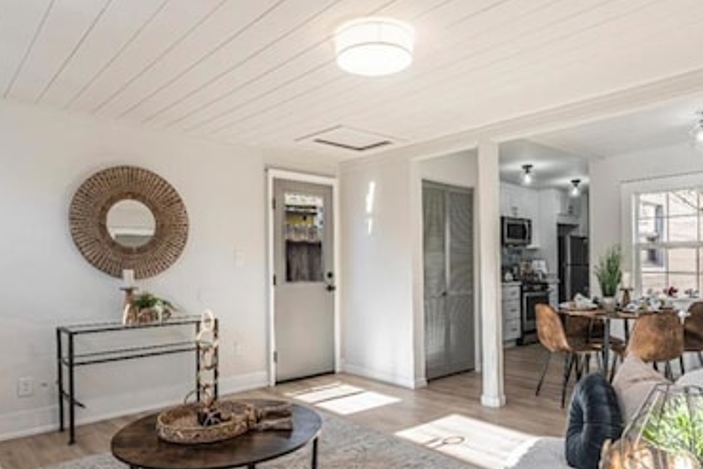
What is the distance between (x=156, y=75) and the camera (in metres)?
3.10

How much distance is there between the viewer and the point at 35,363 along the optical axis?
3.74 m

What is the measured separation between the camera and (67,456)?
10.6 ft

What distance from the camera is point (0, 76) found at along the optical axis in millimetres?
3232

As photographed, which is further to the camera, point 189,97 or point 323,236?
point 323,236

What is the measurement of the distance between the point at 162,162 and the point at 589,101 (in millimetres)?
3265

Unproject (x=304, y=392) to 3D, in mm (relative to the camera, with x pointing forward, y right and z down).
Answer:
(4697, -414, 1439)

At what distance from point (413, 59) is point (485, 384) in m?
2.69

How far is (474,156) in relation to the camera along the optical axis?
567 centimetres

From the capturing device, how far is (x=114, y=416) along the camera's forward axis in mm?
4045

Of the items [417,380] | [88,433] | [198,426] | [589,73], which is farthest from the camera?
[417,380]

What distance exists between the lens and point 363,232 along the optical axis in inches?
209

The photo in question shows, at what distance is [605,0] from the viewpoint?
2.18 metres

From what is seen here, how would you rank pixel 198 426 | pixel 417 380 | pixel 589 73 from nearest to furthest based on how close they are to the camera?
pixel 198 426, pixel 589 73, pixel 417 380

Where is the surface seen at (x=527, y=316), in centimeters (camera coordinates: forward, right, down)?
(733, 251, 118)

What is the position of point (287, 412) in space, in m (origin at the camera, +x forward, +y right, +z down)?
(2.43, -0.30, 0.84)

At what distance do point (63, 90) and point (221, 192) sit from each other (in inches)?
60.7

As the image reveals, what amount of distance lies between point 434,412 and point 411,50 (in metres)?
2.72

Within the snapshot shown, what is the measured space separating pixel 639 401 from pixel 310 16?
1.97m

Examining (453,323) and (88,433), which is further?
(453,323)

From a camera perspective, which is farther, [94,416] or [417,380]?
[417,380]

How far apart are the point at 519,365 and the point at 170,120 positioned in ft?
14.4

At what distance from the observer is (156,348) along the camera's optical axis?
4324 mm
